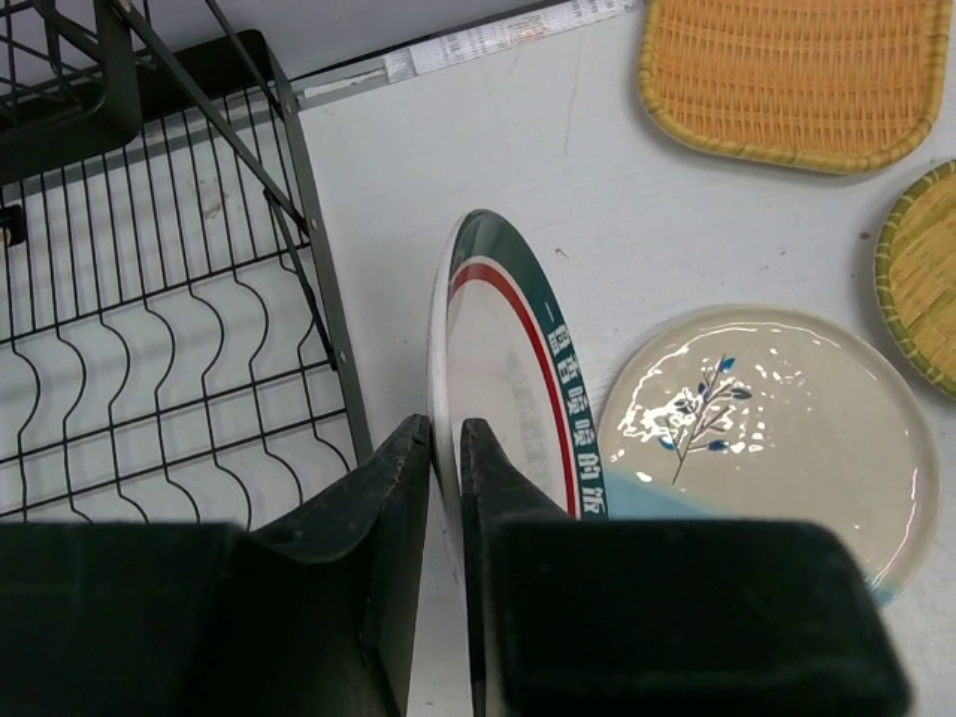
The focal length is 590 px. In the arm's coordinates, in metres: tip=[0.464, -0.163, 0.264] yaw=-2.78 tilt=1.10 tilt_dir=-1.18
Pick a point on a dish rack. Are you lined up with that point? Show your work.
Dish rack: at (181, 380)
Where the gripper would land if it went straight down: (482, 469)
Error right in the picture: about -0.213 m
Error up in the picture: about 0.062 m
Picture right, in the arm's axes = (cos(yaw), sin(yaw)) = (cos(-2.78), sin(-2.78)) = (-0.935, -0.354)
Picture up, in the arm's axes = (-sin(yaw), cos(yaw)) = (0.354, -0.935)
Move = error right * picture right + error up * picture up = -0.213 * (-0.935, -0.354) + 0.062 * (0.354, -0.935) = (0.221, 0.017) m
Goal = tip + move = (0.464, -0.163) + (0.221, 0.017) = (0.685, -0.146) m
Length of the move = sqrt(0.221^2 + 0.017^2) = 0.222 m
Lined up (within 0.02 m)? 0.222 >= 0.02, so no
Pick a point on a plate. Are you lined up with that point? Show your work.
Plate: at (755, 411)
Where the gripper would land if it went straight down: (482, 469)
Error right in the picture: about 0.176 m
Error up in the picture: about 0.036 m
Picture right, in the arm's axes = (cos(yaw), sin(yaw)) = (cos(-2.78), sin(-2.78)) = (-0.935, -0.354)
Picture up, in the arm's axes = (-sin(yaw), cos(yaw)) = (0.354, -0.935)
Move = error right * picture right + error up * picture up = 0.176 * (-0.935, -0.354) + 0.036 * (0.354, -0.935) = (-0.152, -0.096) m
Goal = tip + move = (0.464, -0.163) + (-0.152, -0.096) = (0.312, -0.259) m
Length of the move = sqrt((-0.152)^2 + (-0.096)^2) = 0.180 m
Lined up (within 0.02 m)? 0.180 >= 0.02, so no
